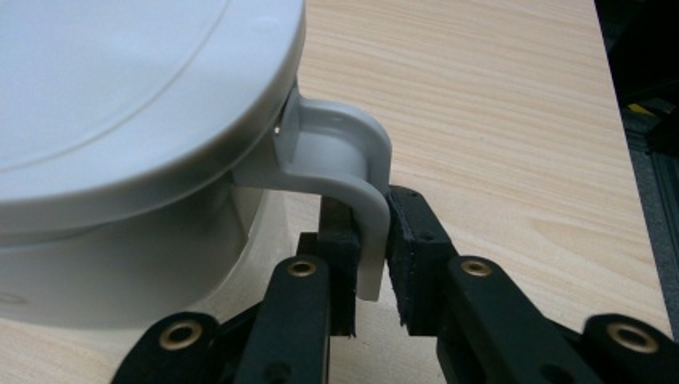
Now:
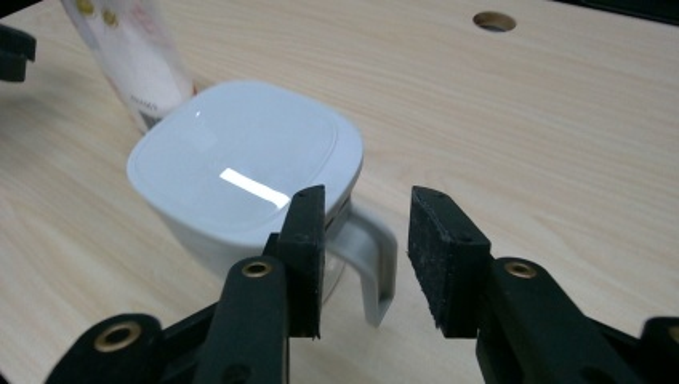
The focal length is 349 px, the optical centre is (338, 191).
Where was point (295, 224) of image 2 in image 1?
on the gripper
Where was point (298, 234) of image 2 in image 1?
on the gripper
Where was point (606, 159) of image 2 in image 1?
[451, 93]
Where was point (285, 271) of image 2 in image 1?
on the gripper
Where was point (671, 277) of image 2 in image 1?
[523, 219]
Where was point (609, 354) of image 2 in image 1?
on the gripper
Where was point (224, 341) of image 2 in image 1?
on the gripper
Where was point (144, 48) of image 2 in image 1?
out of view
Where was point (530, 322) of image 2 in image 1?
on the gripper
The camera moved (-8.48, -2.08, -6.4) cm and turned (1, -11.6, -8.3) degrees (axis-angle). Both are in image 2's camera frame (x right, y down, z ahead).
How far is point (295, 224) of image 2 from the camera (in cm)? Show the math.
Match in image 1: it moves with the camera, so can't triangulate
Estimated depth ~ 8.0 cm
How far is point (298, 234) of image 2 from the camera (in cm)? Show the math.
Match in image 1: it moves with the camera, so can't triangulate
Estimated depth ~ 7.6 cm
